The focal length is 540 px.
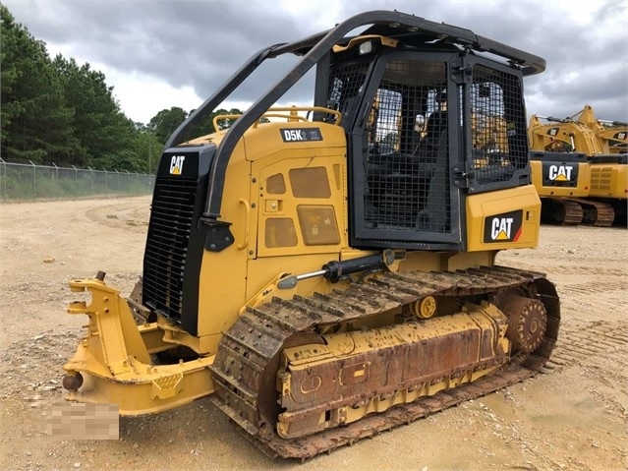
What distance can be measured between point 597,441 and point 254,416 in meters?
2.64

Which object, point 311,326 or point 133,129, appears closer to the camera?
point 311,326

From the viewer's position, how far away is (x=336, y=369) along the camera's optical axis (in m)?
3.91

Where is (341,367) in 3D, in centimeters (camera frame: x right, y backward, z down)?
(20, -394, 95)

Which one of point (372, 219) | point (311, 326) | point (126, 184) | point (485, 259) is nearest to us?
point (311, 326)

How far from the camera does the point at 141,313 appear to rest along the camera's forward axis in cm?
478

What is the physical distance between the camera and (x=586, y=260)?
12.5m

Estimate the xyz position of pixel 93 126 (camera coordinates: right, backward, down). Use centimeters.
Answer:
(-1567, -3869, -776)

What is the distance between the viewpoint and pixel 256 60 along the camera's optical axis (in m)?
5.14

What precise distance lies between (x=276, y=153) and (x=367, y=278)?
4.42 feet

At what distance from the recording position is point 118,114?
4519 cm

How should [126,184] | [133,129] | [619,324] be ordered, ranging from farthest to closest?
[133,129] > [126,184] > [619,324]

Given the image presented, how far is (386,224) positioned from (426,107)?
111 cm

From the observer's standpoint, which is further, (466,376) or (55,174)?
(55,174)

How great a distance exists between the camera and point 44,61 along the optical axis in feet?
104

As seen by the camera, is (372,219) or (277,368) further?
(372,219)

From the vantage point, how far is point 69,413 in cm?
361

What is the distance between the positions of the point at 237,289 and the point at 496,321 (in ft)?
8.28

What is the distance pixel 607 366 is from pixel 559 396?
1.07 meters

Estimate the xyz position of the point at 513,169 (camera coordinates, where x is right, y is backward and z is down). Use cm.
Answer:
(195, -531, -64)

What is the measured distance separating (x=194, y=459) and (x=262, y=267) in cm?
141

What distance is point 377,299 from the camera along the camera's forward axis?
410cm

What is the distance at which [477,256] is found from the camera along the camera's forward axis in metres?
5.50
